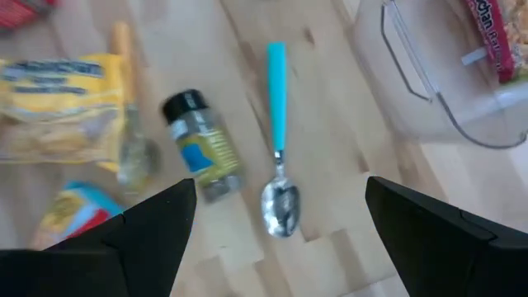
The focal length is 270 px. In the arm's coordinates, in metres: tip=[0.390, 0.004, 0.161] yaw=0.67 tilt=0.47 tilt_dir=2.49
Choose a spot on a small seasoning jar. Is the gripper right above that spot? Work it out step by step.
Small seasoning jar: at (202, 148)
Going straight down, the gripper lands at: (293, 181)
Gap right in the picture ≈ -0.080 m
Gap up in the picture ≈ 0.030 m
Picture right, in the arm's axes = (cos(yaw), sin(yaw)) = (cos(0.67), sin(0.67)) = (0.784, 0.621)
Picture up, in the arm's axes = (-sin(yaw), cos(yaw)) = (-0.621, 0.784)
Move = gap right × picture right + gap up × picture up = -0.080 × (0.784, 0.621) + 0.030 × (-0.621, 0.784) = (-0.081, -0.026) m
Target = tip + move = (0.390, 0.004) + (-0.081, -0.026) = (0.309, -0.022) m
Distance to move = √((-0.081)² + (-0.026)²) = 0.085 m
Lined up (within 0.02 m)? 0.085 ≥ 0.02, so no
